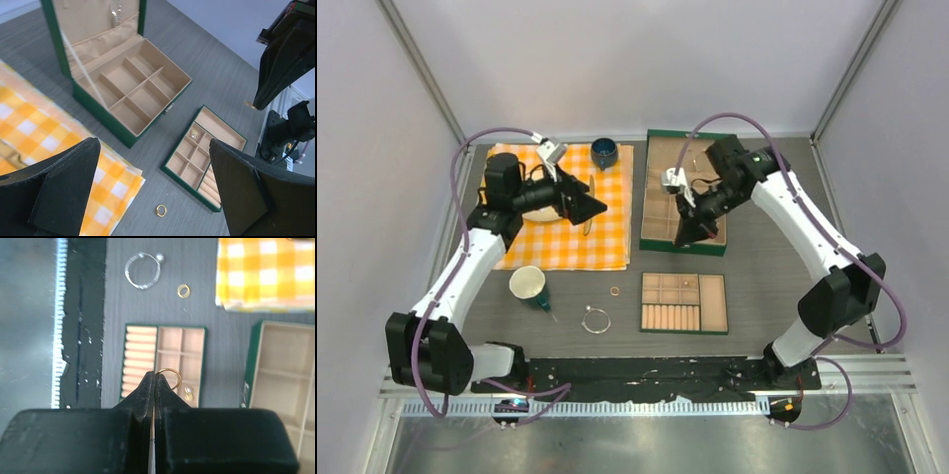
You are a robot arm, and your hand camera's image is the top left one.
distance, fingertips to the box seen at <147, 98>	344 mm
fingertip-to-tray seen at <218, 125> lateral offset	right by 172 mm
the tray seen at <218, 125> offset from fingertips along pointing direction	242 mm
